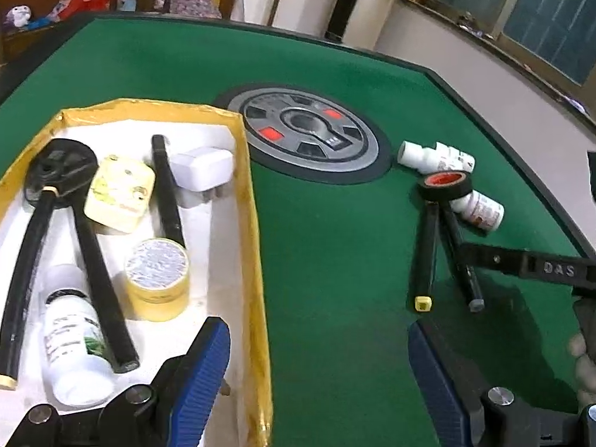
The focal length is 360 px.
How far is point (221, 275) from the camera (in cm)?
23.5
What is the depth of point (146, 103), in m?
0.287
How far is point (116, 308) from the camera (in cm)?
17.8
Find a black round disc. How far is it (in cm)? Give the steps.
Pixel: (300, 133)
Endpoints: (215, 105), (391, 162)
Span in the image = √((391 - 215)² + (162 - 105)²) = 185 px
Physical span ≈ 22.7 cm
Distance from the camera = focal length × physical span / span in the image = 360 × 22.7 / 185 = 44.2 cm
